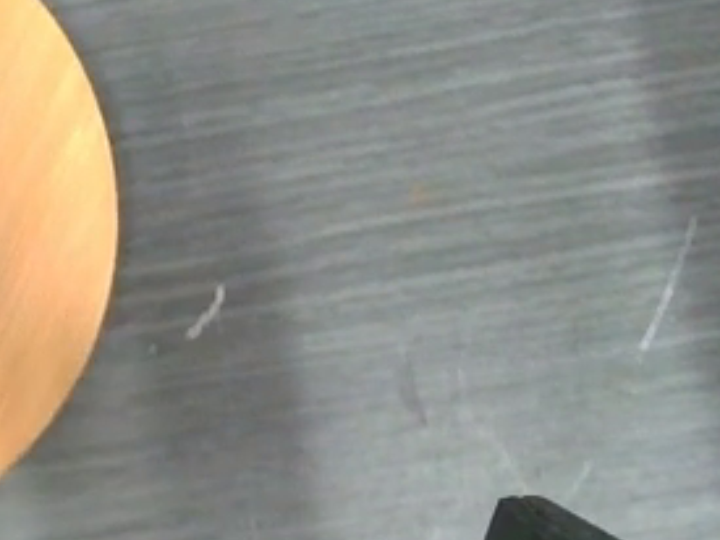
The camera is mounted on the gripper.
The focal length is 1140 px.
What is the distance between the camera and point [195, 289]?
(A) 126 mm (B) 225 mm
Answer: B
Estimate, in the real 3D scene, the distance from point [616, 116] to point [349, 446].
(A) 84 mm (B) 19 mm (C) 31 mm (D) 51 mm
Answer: A
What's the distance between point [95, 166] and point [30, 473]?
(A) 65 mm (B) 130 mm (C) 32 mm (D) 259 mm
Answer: A
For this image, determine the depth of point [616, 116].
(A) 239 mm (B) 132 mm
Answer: A
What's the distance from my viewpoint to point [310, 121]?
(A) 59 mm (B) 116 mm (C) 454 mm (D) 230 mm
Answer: D
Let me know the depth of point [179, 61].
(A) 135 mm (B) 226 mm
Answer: B
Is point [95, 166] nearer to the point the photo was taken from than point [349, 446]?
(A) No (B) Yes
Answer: B
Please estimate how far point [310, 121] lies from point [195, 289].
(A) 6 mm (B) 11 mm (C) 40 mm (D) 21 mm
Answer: C
